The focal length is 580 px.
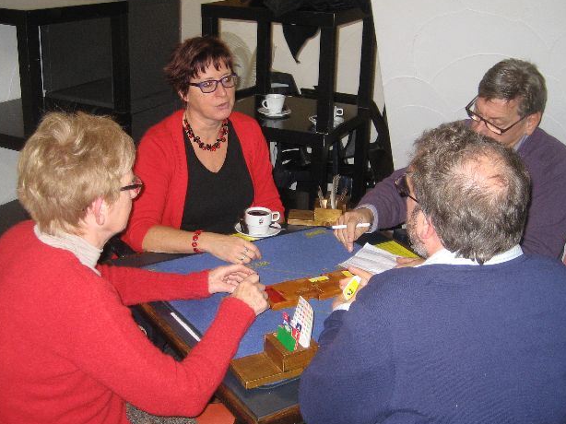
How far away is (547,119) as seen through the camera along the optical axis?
239cm

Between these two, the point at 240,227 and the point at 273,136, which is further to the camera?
the point at 273,136

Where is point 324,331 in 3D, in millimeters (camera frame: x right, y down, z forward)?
(93, 265, 1290)

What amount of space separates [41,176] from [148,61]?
5.47 feet

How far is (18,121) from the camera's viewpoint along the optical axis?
2331 millimetres

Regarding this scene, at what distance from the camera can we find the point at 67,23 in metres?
2.46

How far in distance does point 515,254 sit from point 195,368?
0.68 m

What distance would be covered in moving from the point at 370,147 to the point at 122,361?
7.69 feet

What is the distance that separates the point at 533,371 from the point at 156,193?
4.58 ft

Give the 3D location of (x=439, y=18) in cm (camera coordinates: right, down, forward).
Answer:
(64, -80, 238)

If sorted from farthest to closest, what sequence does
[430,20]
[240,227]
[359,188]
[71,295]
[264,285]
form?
[359,188], [430,20], [240,227], [264,285], [71,295]

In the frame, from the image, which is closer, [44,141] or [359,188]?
[44,141]

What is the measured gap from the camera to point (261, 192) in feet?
7.58

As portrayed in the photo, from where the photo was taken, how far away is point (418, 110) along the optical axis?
8.81ft

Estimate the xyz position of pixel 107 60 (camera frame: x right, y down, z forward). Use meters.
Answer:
(-0.83, -0.72, 2.73)

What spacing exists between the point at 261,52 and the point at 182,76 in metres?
0.94

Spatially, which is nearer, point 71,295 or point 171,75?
point 71,295

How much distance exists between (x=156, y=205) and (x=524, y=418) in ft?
4.58

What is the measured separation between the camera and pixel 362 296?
107cm

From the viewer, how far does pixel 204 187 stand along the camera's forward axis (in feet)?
7.03

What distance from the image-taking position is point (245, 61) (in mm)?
3999

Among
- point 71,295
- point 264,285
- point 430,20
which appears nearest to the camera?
point 71,295

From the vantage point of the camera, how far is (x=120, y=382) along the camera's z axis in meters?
1.14
